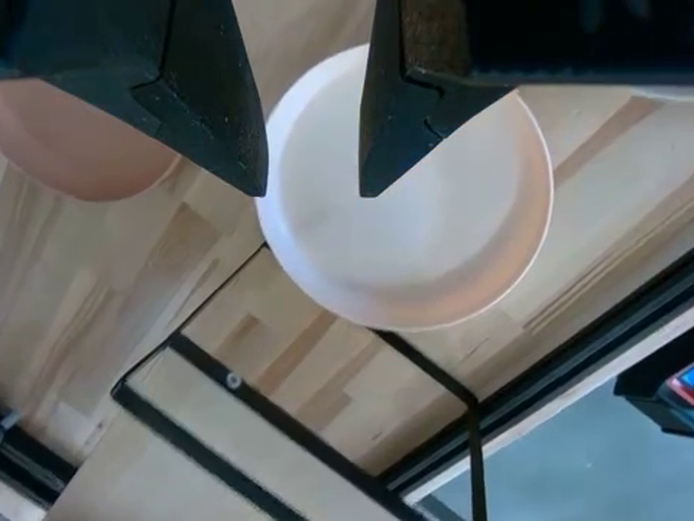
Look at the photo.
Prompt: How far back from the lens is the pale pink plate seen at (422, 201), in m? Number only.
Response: 0.310

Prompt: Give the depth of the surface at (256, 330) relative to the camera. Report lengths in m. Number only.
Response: 0.390

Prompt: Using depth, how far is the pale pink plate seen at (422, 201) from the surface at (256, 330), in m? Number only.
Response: 0.177

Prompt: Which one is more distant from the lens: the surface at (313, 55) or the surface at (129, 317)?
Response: surface at (129, 317)

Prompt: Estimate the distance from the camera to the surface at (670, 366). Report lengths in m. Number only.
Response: 0.825

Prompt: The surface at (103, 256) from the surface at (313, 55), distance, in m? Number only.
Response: 0.246

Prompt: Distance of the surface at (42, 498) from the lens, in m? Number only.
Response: 0.543

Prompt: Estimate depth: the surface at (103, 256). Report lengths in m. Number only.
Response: 0.394

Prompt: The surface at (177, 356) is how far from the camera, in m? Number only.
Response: 0.216

